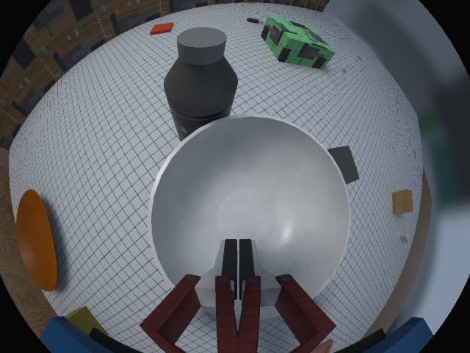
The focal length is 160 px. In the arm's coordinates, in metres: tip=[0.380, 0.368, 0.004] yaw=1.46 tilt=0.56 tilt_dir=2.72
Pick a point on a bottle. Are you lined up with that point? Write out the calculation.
Bottle: pixel (200, 80)
Spot straight below the gripper: (226, 236)
Error right in the picture ≈ -0.031 m
Error up in the picture ≈ 0.103 m
Picture right, in the arm's axes = (cos(yaw), sin(yaw)) = (cos(1.46), sin(1.46)) = (0.111, 0.994)
Picture up, in the arm's axes = (-sin(yaw), cos(yaw)) = (-0.994, 0.111)
Move = error right · picture right + error up · picture up = -0.031 · (0.111, 0.994) + 0.103 · (-0.994, 0.111) = (-0.106, -0.019) m
Target = tip + move = (0.380, 0.368) + (-0.106, -0.019) = (0.274, 0.349) m
Length of the move = √((-0.106)² + (-0.019)²) = 0.108 m
Lined up (within 0.02 m)? 0.108 ≥ 0.02, so no
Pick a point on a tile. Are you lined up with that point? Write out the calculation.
Tile: pixel (161, 29)
Spot straight below the gripper: (226, 236)
Error right in the picture ≈ -0.161 m
Error up in the picture ≈ 0.399 m
Picture right, in the arm's axes = (cos(yaw), sin(yaw)) = (cos(1.46), sin(1.46)) = (0.111, 0.994)
Picture up, in the arm's axes = (-sin(yaw), cos(yaw)) = (-0.994, 0.111)
Move = error right · picture right + error up · picture up = -0.161 · (0.111, 0.994) + 0.399 · (-0.994, 0.111) = (-0.414, -0.116) m
Target = tip + move = (0.380, 0.368) + (-0.414, -0.116) = (-0.034, 0.252) m
Length of the move = √((-0.414)² + (-0.116)²) = 0.430 m
Lined up (within 0.02 m)? 0.430 ≥ 0.02, so no
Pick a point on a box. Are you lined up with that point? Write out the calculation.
Box: pixel (295, 43)
Spot straight below the gripper: (226, 236)
Error right in the picture ≈ 0.110 m
Error up in the picture ≈ 0.304 m
Picture right, in the arm's axes = (cos(yaw), sin(yaw)) = (cos(1.46), sin(1.46)) = (0.111, 0.994)
Picture up, in the arm's axes = (-sin(yaw), cos(yaw)) = (-0.994, 0.111)
Move = error right · picture right + error up · picture up = 0.110 · (0.111, 0.994) + 0.304 · (-0.994, 0.111) = (-0.290, 0.143) m
Target = tip + move = (0.380, 0.368) + (-0.290, 0.143) = (0.090, 0.511) m
Length of the move = √((-0.290)² + 0.143²) = 0.323 m
Lined up (within 0.02 m)? 0.323 ≥ 0.02, so no
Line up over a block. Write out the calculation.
Block: pixel (402, 201)
Spot straight below the gripper: (226, 236)
Error right in the picture ≈ 0.372 m
Error up in the picture ≈ 0.018 m
Picture right, in the arm's axes = (cos(yaw), sin(yaw)) = (cos(1.46), sin(1.46)) = (0.111, 0.994)
Picture up, in the arm's axes = (-sin(yaw), cos(yaw)) = (-0.994, 0.111)
Move = error right · picture right + error up · picture up = 0.372 · (0.111, 0.994) + 0.018 · (-0.994, 0.111) = (0.023, 0.372) m
Target = tip + move = (0.380, 0.368) + (0.023, 0.372) = (0.403, 0.740) m
Length of the move = √(0.023² + 0.372²) = 0.373 m
Lined up to begin with (within 0.02 m)? 0.373 ≥ 0.02, so no
